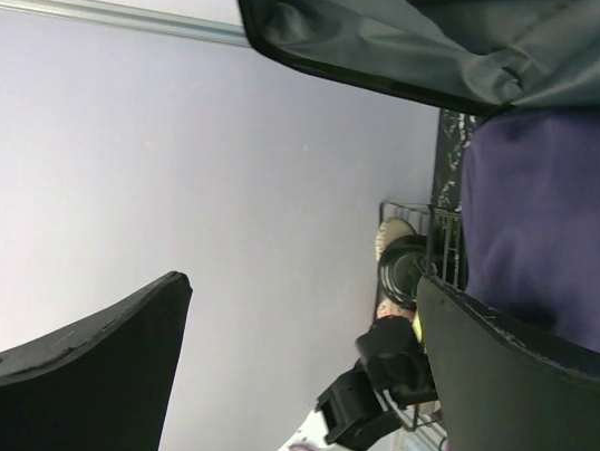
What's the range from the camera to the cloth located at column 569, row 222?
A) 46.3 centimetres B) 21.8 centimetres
A
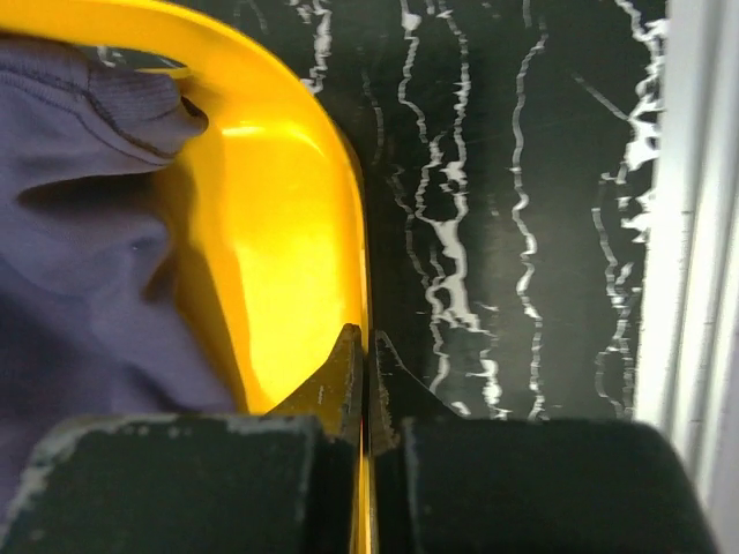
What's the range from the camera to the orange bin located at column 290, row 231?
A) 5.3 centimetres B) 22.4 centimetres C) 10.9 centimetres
B
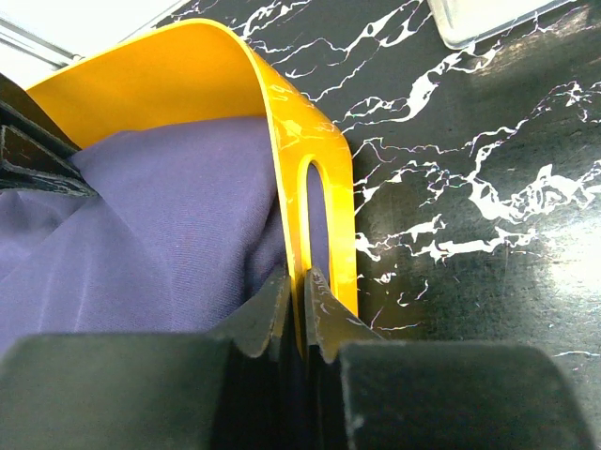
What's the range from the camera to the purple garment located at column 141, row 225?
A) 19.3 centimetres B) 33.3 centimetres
A
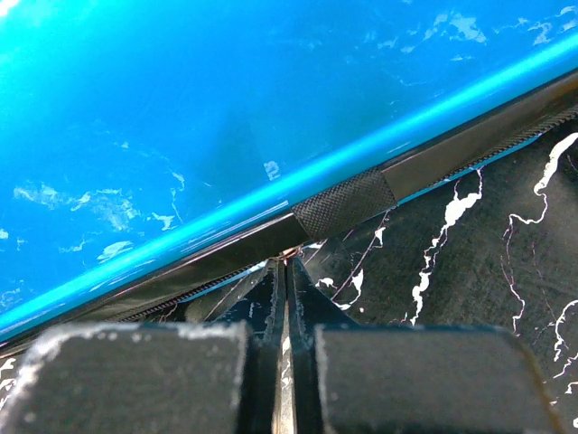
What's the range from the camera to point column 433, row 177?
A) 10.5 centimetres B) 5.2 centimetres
A
